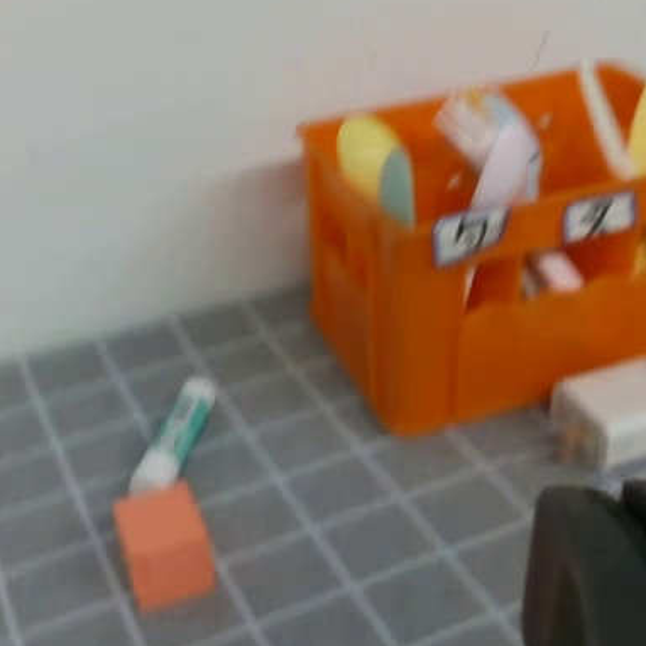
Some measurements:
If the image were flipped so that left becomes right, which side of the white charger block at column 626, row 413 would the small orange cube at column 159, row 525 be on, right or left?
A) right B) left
A)
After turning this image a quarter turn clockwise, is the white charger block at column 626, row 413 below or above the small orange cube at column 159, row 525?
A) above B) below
B)
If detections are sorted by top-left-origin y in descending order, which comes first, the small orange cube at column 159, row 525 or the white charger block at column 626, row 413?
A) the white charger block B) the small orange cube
B)
